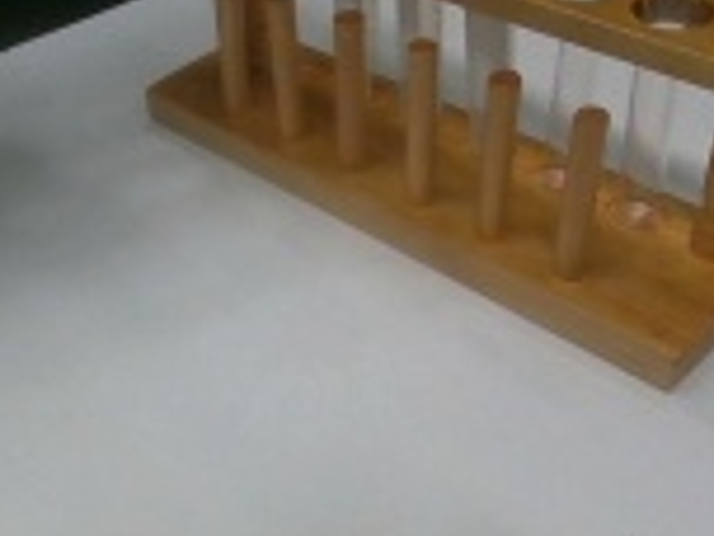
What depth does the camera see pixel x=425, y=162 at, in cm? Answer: Around 34.9 centimetres
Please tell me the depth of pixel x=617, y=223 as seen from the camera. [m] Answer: Around 0.350 metres
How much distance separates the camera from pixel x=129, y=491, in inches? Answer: Around 11.2 inches
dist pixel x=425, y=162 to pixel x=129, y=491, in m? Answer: Around 0.146 metres
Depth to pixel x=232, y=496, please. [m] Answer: Around 0.282 metres
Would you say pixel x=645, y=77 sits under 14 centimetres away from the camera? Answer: No
